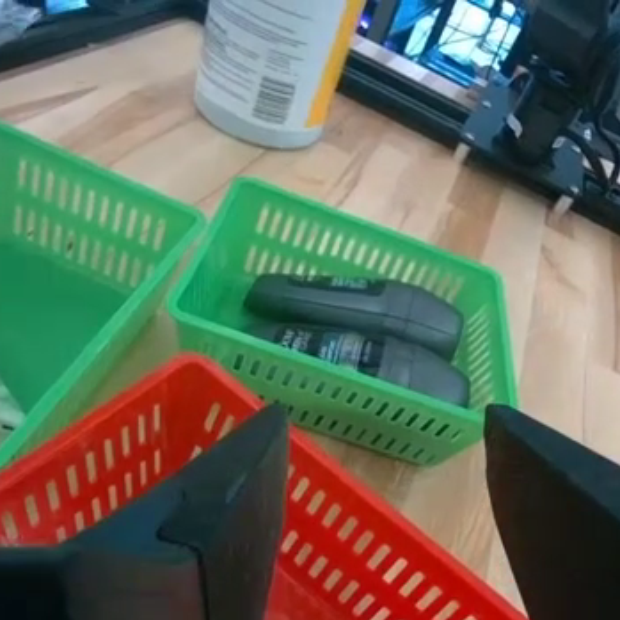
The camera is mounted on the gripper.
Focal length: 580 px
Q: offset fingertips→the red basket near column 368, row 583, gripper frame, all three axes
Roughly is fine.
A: 1 mm to the left; 101 mm down; 64 mm forward
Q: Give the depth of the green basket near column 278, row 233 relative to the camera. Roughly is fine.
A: Approx. 312 mm
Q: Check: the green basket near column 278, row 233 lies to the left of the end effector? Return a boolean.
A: True
